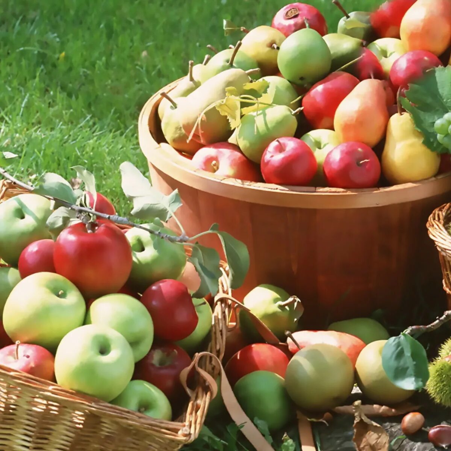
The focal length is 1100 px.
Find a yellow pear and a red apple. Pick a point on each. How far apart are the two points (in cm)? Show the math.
Yellow pear: at (406, 152), depth ≈ 123.4 cm
Red apple: at (226, 162), depth ≈ 128.9 cm
Gap in the image plane ≈ 20.4 cm
Depth gap = 128.9 − 123.4 = 5.5 cm
Straight-line distance = √(gap in the image plane² + depth gap²) = √(20.4² + 5.5²) = 21.1 cm
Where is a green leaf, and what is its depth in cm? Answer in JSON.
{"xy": [405, 362], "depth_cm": 98.9}
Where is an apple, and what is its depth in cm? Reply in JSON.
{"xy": [43, 310], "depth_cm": 103.9}
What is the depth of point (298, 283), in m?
1.283
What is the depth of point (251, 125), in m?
1.289
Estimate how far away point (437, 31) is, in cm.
131.3
